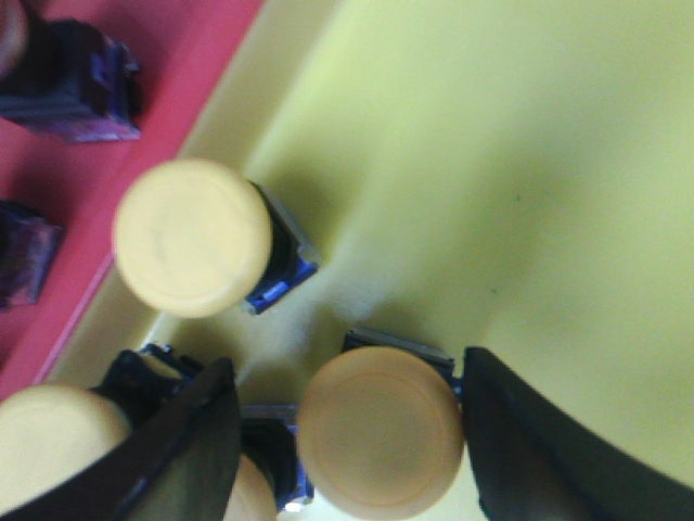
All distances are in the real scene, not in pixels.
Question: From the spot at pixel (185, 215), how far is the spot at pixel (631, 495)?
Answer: 10.3 centimeters

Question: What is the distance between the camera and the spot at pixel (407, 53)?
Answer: Roughly 20.0 centimeters.

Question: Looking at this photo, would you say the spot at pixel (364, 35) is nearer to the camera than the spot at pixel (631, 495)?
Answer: No

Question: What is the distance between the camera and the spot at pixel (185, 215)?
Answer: Roughly 12.7 centimeters.

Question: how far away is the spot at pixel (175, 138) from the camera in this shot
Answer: I'd estimate 17.6 centimeters.

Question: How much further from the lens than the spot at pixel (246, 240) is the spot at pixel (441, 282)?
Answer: That's about 6.9 centimeters.

